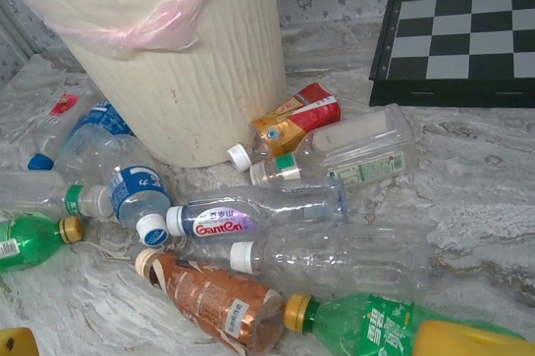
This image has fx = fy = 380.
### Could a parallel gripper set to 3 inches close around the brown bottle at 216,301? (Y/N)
Y

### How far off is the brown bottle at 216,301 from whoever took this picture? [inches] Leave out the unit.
12.2

